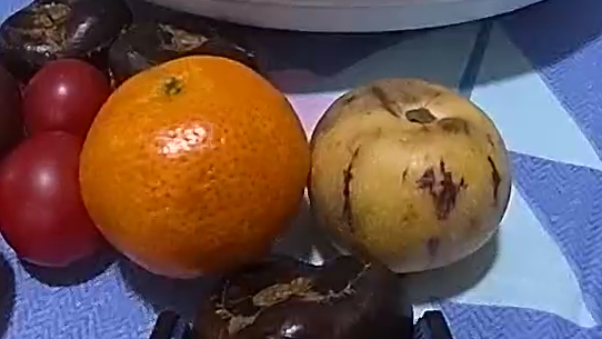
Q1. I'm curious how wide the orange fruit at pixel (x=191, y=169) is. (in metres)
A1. 0.04m.

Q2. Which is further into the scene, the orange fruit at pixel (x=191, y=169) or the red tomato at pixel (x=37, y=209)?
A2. The red tomato.

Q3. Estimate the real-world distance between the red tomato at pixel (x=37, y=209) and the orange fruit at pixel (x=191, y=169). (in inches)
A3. 2in.

